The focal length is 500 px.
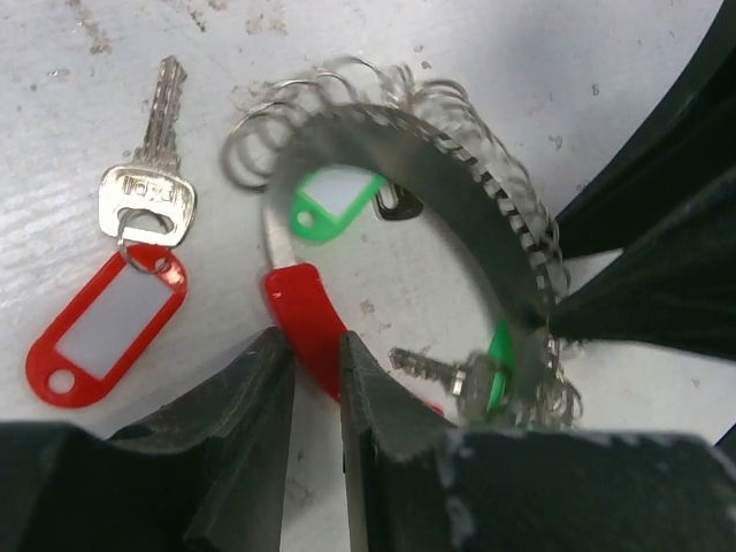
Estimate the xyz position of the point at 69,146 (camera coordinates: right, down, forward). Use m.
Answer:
(-0.078, -0.034, 0.124)

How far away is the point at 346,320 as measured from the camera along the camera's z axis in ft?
0.536

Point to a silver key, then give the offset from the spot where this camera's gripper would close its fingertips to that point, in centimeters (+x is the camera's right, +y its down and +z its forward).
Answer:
(150, 190), offset (-4.3, -4.2, -1.6)

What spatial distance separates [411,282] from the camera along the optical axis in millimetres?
177

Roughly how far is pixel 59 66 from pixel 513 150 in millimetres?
160

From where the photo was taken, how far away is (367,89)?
0.170 meters

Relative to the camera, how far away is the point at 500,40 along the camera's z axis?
203 mm

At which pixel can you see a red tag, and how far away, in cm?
(110, 321), 12.6 cm

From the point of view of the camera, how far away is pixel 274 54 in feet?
0.504

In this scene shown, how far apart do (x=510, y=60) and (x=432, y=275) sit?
9.6 cm

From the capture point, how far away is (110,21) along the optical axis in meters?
0.130

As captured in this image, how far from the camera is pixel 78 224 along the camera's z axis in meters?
0.124

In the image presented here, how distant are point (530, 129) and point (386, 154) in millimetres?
76

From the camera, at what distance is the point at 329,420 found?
15.9 cm

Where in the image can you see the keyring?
(489,194)

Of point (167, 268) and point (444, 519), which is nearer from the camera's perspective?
point (444, 519)

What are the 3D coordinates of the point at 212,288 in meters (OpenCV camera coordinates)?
(-0.045, 0.004, 0.141)

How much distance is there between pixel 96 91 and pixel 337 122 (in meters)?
0.071

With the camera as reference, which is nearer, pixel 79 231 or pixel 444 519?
pixel 444 519

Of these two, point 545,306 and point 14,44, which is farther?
point 545,306
